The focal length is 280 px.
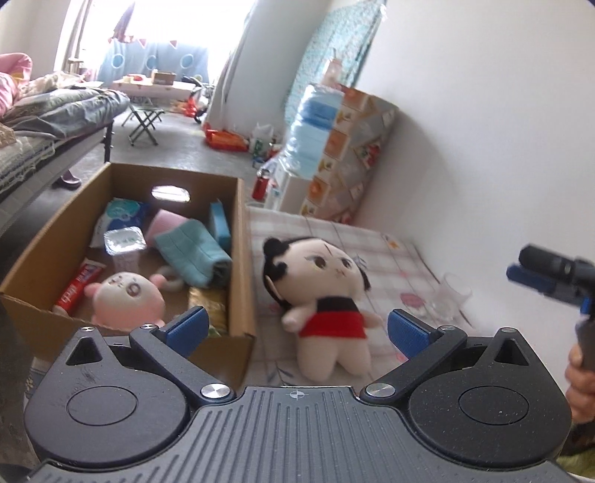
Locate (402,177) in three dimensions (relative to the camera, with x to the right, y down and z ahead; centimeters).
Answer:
(33.6, -22.0, 84.3)

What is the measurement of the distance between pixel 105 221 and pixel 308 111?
920mm

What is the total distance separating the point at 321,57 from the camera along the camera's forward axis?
5.456 feet

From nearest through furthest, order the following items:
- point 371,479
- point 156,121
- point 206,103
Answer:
point 371,479 → point 156,121 → point 206,103

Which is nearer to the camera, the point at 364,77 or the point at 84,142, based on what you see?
the point at 84,142

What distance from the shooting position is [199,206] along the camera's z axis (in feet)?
1.701

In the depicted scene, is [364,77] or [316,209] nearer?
[316,209]

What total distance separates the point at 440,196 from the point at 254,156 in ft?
6.031

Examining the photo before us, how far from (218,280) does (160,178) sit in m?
0.253

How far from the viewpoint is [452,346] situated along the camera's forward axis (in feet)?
0.255

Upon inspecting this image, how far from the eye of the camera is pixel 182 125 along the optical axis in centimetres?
254.7

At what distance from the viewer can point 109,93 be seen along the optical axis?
3.024ft

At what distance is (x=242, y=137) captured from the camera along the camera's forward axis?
239.6 centimetres

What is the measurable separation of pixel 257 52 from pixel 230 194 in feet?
7.373

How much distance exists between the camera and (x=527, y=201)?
42.9 centimetres

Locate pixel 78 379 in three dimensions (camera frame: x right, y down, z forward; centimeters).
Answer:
(-6.1, 3.7, 5.2)

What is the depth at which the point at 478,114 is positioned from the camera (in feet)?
1.821
